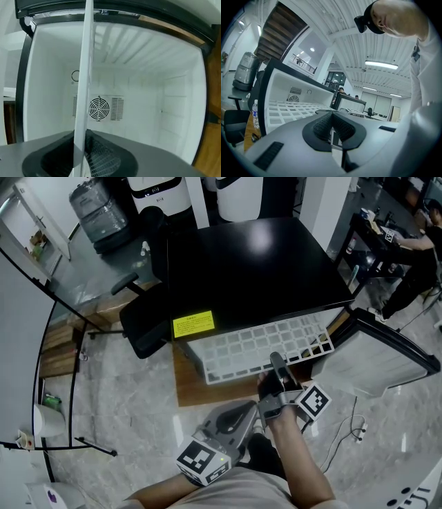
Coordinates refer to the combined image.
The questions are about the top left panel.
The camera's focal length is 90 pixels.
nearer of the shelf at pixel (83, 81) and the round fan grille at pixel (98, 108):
The shelf
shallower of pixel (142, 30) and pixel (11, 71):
Pixel (142, 30)
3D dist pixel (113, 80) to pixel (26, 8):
33.1 cm
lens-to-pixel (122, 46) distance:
21.8 cm
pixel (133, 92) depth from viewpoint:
37.7 cm
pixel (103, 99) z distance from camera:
34.9 cm
